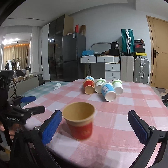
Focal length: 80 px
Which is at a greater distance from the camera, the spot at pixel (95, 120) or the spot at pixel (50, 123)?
spot at pixel (95, 120)

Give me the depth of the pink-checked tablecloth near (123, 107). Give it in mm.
299

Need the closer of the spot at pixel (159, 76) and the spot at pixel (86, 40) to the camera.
spot at pixel (159, 76)

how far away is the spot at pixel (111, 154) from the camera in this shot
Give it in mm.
119

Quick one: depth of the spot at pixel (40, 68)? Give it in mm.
3785

